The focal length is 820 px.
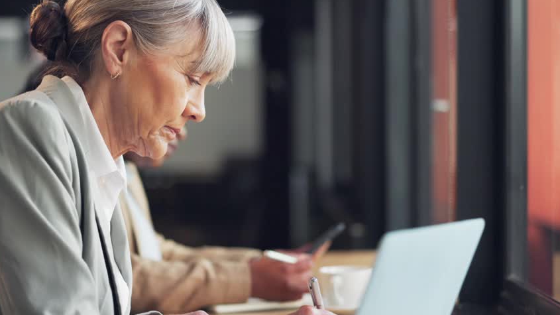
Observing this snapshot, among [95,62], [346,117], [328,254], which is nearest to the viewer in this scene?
[95,62]

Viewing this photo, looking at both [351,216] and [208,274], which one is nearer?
[208,274]

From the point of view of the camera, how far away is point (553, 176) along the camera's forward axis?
70.9 inches

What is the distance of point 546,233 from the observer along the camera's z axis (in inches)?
70.2

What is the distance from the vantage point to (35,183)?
3.46 ft

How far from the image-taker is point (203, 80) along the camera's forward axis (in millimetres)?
1339

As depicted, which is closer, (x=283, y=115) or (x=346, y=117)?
(x=346, y=117)

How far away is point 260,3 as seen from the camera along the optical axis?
5863 millimetres

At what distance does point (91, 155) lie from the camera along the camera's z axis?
4.10 feet

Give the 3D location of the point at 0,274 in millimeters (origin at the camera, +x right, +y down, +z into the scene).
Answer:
(-355, 149, 1024)

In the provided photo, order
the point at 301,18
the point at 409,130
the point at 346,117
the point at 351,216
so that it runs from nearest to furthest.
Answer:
the point at 409,130
the point at 351,216
the point at 346,117
the point at 301,18

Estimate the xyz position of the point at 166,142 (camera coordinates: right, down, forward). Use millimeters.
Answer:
(-189, -24, 1356)

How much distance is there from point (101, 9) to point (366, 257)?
4.76ft

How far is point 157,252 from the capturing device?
2.15 meters

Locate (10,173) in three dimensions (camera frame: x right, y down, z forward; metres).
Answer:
(-0.35, 0.02, 1.05)

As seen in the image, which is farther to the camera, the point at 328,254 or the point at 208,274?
the point at 328,254

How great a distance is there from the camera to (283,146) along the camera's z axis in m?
5.88

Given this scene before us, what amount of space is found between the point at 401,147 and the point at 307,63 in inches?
106

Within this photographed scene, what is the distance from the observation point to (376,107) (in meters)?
3.51

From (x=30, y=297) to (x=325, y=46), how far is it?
499 cm

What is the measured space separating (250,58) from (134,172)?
12.1 ft

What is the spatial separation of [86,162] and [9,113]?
5.0 inches

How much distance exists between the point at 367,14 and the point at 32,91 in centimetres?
253
